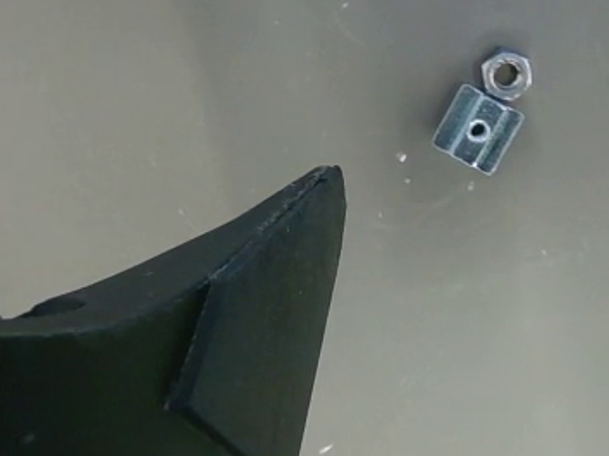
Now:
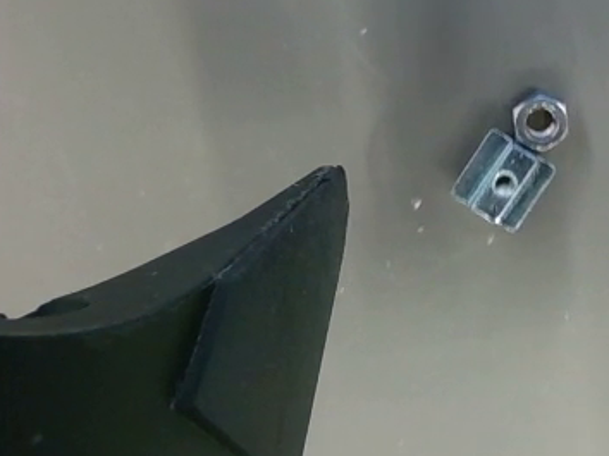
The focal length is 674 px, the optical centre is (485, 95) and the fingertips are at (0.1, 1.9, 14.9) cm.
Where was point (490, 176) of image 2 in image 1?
[465, 125]
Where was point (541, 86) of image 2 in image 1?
[504, 44]
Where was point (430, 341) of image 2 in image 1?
[422, 282]
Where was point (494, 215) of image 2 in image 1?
[471, 161]
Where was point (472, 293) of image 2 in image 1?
[456, 234]
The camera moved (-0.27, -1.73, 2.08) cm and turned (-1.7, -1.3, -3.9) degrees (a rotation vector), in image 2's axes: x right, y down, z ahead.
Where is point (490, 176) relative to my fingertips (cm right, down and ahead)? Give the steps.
Same point in image 1: (465, 125)
Lens distortion: small
Corrected for the turn = (465, 125) rotated by (1.7, 1.3, 3.9) degrees = (479, 104)
Disparity in y = 104 - 176 = -72 px
Pixels from centre = 104 - 95 = 9 px
Depth = (focal length * move down - pixels from centre * move ahead) / disparity = (674 * (-1.73) - 9 * 2.08) / (-72) = (-1166.02 - 18.72) / (-72) = -1184.74 / (-72) = 16.5 cm
Right of the camera = (x - centre x) * depth / focal length = (490 - 485) * 16.5 / 674 = 0.1 cm
Down from the camera = (y - centre y) * depth / focal length = (176 - 95) * 16.5 / 674 = 2.0 cm
Offset = (right, down, depth) - fingertips = (0.1, 2.0, 16.5) - (0.1, 1.9, 14.9) = (0.0, 0.1, 1.6) cm
Between the fingers? maybe
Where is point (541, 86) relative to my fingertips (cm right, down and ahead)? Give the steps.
Same point in image 1: (504, 44)
Lens distortion: small
Corrected for the turn = (504, 44) rotated by (1.7, 1.3, 3.9) degrees = (523, 26)
Disparity in y = 26 - 86 = -60 px
Pixels from centre = 26 - 95 = -69 px
Depth = (focal length * move down - pixels from centre * move ahead) / disparity = (674 * (-1.73) - (-69) * 2.08) / (-60) = (-1166.02 - (-143.52)) / (-60) = -1022.5 / (-60) = 17.0 cm
Right of the camera = (x - centre x) * depth / focal length = (541 - 485) * 17.0 / 674 = 1.4 cm
Down from the camera = (y - centre y) * depth / focal length = (86 - 95) * 17.0 / 674 = -0.2 cm
Offset = (right, down, depth) - fingertips = (1.4, -0.2, 17.0) - (0.1, 1.9, 14.9) = (1.3, -2.1, 2.1) cm
Between the fingers? no
